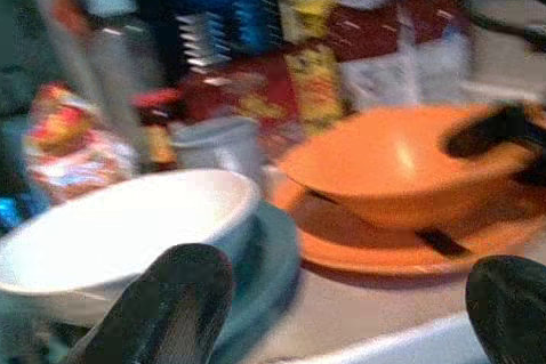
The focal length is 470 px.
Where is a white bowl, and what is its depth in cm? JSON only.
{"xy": [70, 260], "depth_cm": 31.1}
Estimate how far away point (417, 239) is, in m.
0.327
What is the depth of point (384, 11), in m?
0.534
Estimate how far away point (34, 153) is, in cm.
50.1
